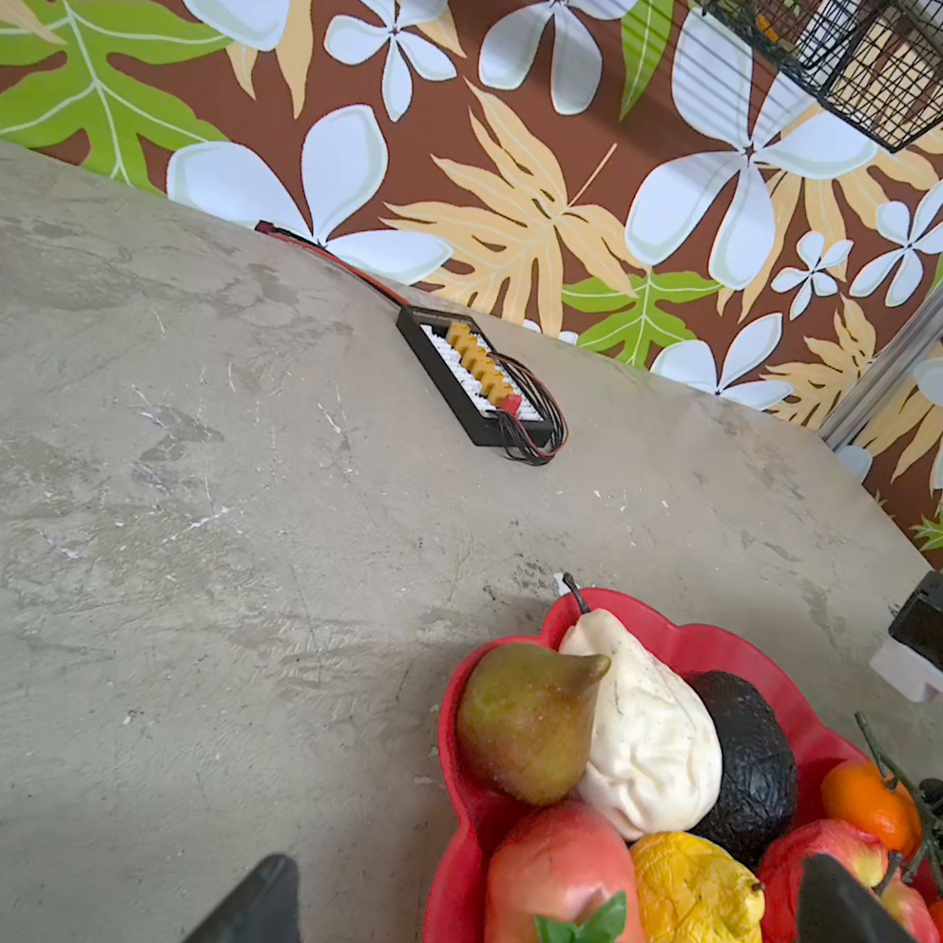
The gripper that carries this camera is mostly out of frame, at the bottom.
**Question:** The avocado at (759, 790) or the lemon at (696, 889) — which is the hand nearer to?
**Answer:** the lemon

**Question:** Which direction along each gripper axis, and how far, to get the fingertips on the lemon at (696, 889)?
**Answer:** right: 2.1 inches; down: 4.8 inches; forward: 3.5 inches

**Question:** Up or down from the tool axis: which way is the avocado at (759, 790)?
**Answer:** down

